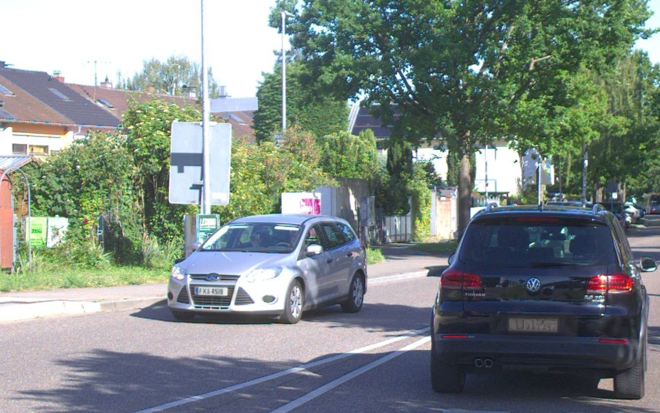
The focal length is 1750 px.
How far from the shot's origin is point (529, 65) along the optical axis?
58369mm

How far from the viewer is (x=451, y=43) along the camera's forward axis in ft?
184

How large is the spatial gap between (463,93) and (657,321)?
4649cm

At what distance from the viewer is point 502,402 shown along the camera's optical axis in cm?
1429

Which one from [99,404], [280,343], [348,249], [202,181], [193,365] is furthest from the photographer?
[202,181]

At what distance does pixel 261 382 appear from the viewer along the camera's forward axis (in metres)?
15.6

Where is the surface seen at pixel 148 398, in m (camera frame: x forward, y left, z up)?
(14.06, 1.46, -1.53)

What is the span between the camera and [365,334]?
70.2ft

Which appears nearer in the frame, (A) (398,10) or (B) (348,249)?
(B) (348,249)

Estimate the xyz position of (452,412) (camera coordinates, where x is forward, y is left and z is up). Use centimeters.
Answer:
(1360, -95, -159)

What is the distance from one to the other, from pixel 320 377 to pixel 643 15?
43684mm

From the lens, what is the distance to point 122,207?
36.2 meters

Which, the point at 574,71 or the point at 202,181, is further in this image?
the point at 574,71

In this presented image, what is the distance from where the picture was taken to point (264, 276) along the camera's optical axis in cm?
2355

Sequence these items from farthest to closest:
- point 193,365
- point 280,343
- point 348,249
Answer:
1. point 348,249
2. point 280,343
3. point 193,365

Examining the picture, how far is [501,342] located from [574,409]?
0.80 meters

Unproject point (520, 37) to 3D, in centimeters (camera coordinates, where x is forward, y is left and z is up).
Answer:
(5747, -626, 551)

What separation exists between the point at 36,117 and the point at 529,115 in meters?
27.6

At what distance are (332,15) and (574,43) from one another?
8.81 meters

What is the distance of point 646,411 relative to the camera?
45.7ft

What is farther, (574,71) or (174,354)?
(574,71)

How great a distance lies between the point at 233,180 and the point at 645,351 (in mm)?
21329

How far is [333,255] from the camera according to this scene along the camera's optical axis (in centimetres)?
2425
